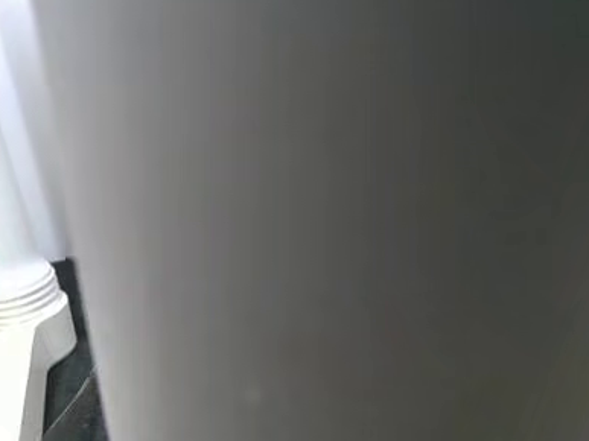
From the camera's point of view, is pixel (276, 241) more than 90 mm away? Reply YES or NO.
NO.
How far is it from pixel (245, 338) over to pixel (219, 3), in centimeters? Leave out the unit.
2.7
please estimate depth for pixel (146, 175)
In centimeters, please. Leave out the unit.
5.0
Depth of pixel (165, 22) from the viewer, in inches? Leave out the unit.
1.8
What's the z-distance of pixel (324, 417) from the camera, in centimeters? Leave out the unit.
5.5
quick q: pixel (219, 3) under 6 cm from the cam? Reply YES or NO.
YES.
